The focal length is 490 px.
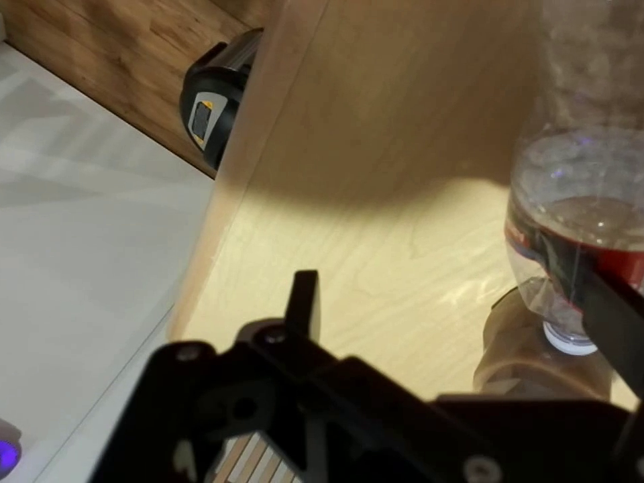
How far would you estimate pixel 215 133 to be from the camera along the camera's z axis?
1.109 meters

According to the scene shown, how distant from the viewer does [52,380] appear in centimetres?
128.4

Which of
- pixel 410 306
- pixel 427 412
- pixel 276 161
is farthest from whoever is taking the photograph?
pixel 410 306

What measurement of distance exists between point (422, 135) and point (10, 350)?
1374 millimetres

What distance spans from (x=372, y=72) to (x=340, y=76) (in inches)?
0.64

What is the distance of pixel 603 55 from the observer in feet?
0.492

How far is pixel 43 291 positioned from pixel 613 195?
1.479m

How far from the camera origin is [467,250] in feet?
0.875

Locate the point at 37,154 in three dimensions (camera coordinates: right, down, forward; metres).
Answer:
(-0.823, -0.253, 1.509)

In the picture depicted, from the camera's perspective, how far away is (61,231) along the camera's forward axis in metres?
1.445

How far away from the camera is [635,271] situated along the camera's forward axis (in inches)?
5.92

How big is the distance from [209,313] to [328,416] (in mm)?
410

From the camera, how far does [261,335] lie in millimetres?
116

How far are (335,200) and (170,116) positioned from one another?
138.5 cm

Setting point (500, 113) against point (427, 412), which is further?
point (500, 113)

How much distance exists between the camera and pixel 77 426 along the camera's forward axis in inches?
49.37

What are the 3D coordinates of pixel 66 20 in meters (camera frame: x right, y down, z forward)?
(-0.689, -0.601, 1.404)

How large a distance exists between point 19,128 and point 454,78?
1.641 m

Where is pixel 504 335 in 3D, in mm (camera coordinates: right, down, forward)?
(92, 47, 240)

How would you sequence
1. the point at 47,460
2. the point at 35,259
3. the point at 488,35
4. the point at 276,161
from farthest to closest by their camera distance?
the point at 35,259
the point at 47,460
the point at 276,161
the point at 488,35

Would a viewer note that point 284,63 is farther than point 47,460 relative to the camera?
No

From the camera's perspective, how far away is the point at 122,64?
56.86 inches

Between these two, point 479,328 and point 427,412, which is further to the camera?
point 479,328
